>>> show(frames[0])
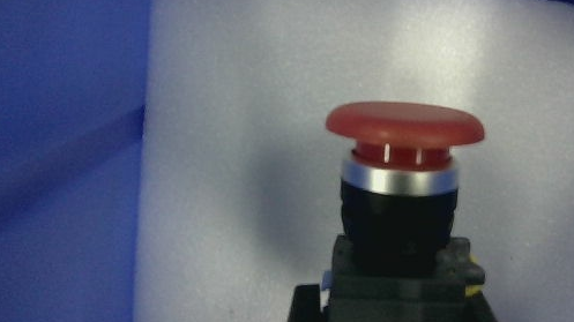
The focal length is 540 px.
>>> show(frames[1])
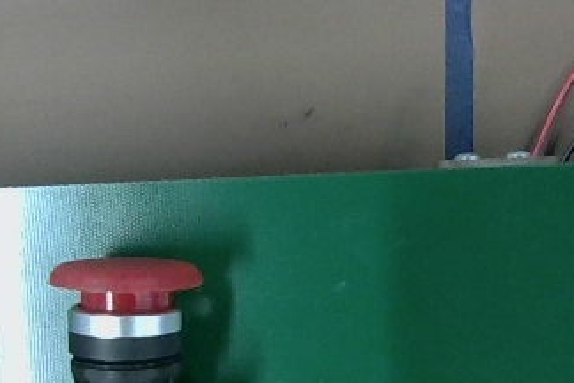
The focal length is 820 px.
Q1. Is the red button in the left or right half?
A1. Left.

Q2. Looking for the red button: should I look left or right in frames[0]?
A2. Right.

